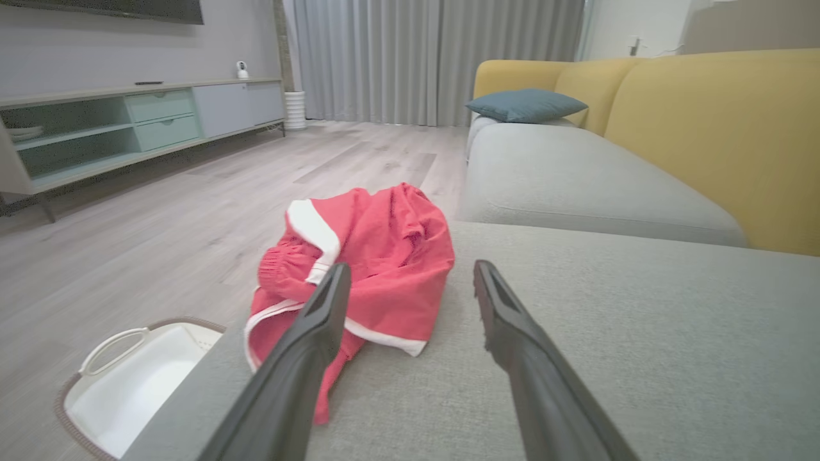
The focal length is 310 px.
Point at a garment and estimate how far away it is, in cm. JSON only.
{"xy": [378, 269], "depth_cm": 28.5}
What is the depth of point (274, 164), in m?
2.12
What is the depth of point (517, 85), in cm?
259.0
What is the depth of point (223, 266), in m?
1.05
